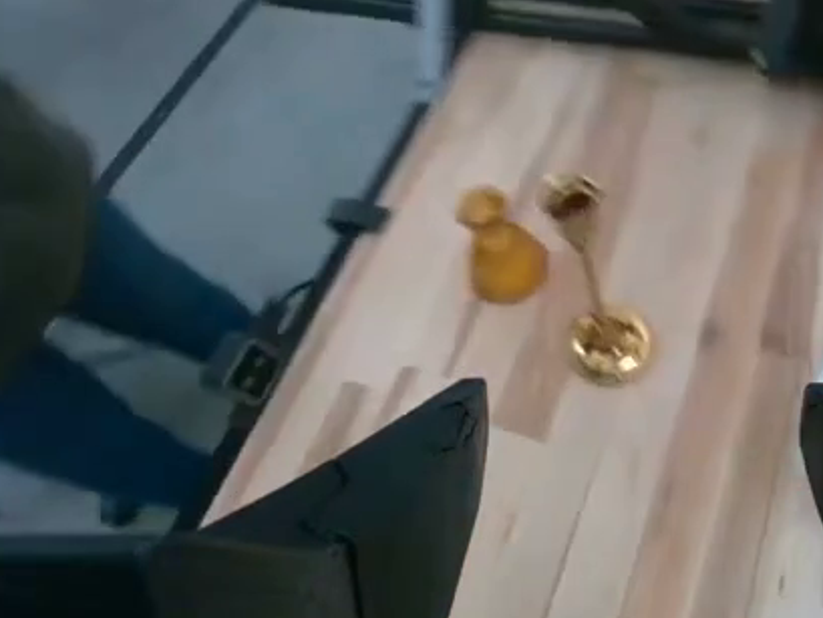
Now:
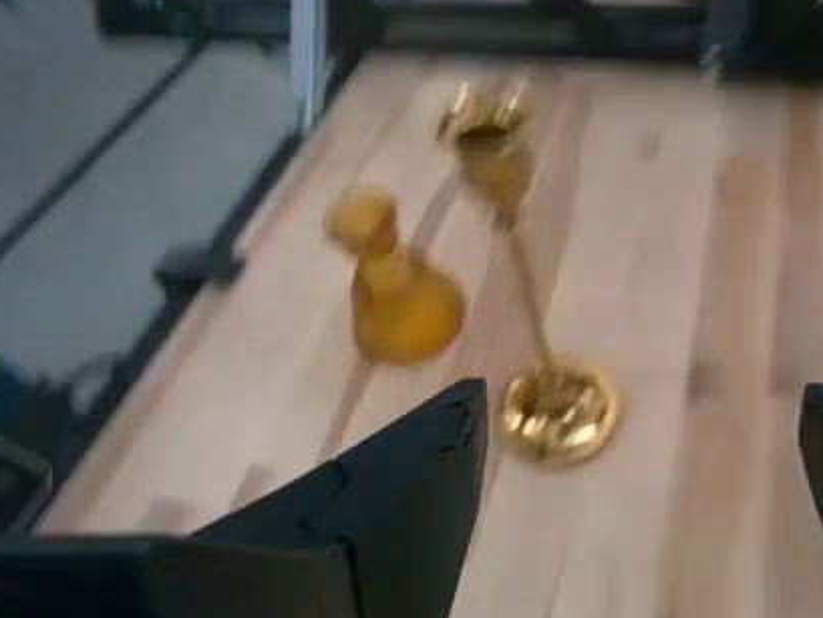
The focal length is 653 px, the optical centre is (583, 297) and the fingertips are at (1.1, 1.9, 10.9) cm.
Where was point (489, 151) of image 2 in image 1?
[573, 219]
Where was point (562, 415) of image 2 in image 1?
[611, 350]
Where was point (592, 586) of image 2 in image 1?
[623, 464]
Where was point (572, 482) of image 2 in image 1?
[616, 396]
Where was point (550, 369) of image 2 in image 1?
[603, 318]
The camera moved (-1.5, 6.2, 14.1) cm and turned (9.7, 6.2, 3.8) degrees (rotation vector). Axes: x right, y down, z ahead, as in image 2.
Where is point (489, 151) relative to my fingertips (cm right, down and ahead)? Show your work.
Match in image 1: (573, 219)
Lens distortion: small
Without the rotation = (573, 219) rotated by (-9.7, -6.2, -3.8) degrees = (501, 333)
Shift in y = 333 − 151 = 182 px
Pixels from centre = 333 − 297 = 36 px
Depth = (focal length × move down − pixels from centre × move ahead) ÷ shift = (653 × 6.2 − 36 × 14.1) ÷ 182 = (4048.6 − 507.6) ÷ 182 = 3541 ÷ 182 = 19.5 cm
Right of the camera = (x − centre x) × depth ÷ focal length = (489 − 583) × 19.5 ÷ 653 = -2.8 cm
Down from the camera = (y − centre y) × depth ÷ focal length = (151 − 297) × 19.5 ÷ 653 = -4.4 cm
Offset = (right, down, depth) − fingertips = (-2.8, -4.4, 19.5) − (1.1, 1.9, 10.9) = (-3.9, -6.3, 8.6) cm
If I closed now, would that point be between the fingertips? no
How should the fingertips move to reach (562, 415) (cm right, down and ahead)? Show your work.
Match in image 1: (611, 350)
Lens distortion: small
Without the rotation = (611, 350) rotated by (-9.7, -6.2, -3.8) degrees = (547, 464)
Shift in y = 464 − 415 = 49 px
Pixels from centre = 464 − 297 = 167 px
Depth = (focal length × move down − pixels from centre × move ahead) ÷ shift = (653 × 6.2 − 167 × 14.1) ÷ 49 = (4048.6 − 2354.7) ÷ 49 = 1693.9 ÷ 49 = 34.6 cm
Right of the camera = (x − centre x) × depth ÷ focal length = (562 − 583) × 34.6 ÷ 653 = -1.1 cm
Down from the camera = (y − centre y) × depth ÷ focal length = (415 − 297) × 34.6 ÷ 653 = 6.3 cm
Offset = (right, down, depth) − fingertips = (-1.1, 6.3, 34.6) − (1.1, 1.9, 10.9) = (-2.2, 4.4, 23.7) cm
If I closed now, would that point be between the fingertips? no
